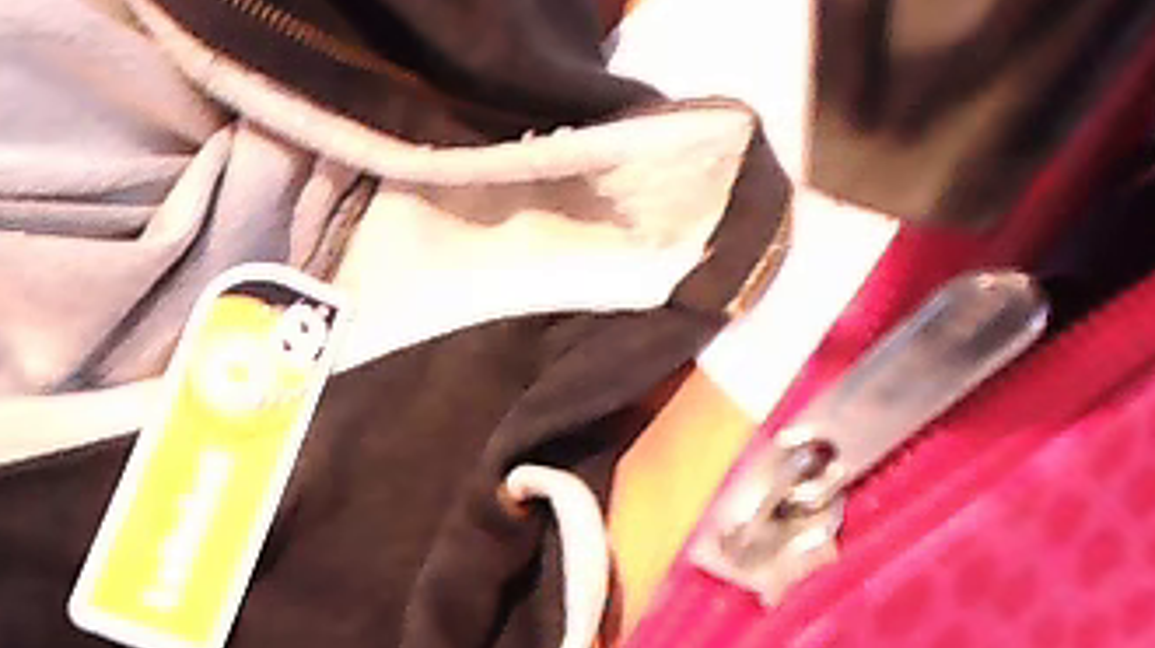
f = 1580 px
Operator: If the robot was trying to centre the yellow tag @ (204, 478), did its aim overshoot to the left?
Robot: no
Operator: Nudging the bag @ (1076, 593) so it sits nearer the image's vertical centre line means moving it which way, left or right?
Robot: left
